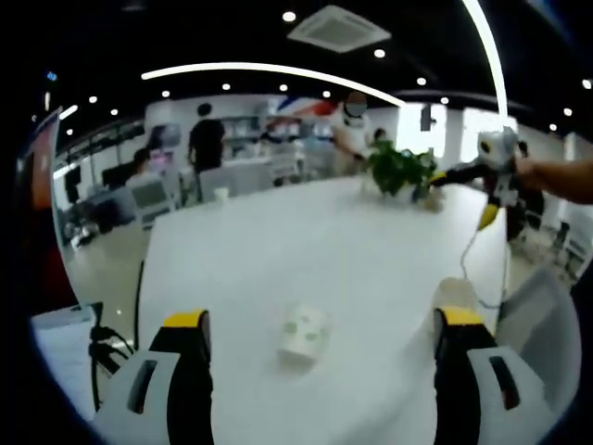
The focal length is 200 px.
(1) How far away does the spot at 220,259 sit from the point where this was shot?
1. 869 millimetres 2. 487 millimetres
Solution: 2
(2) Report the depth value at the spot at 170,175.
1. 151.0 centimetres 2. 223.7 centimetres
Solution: 2
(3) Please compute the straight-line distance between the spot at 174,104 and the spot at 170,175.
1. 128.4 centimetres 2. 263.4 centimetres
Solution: 2
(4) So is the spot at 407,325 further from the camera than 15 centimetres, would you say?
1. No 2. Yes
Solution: 2
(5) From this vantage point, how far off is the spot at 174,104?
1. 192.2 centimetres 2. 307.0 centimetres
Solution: 2
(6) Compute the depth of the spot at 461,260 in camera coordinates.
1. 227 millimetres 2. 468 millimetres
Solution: 2
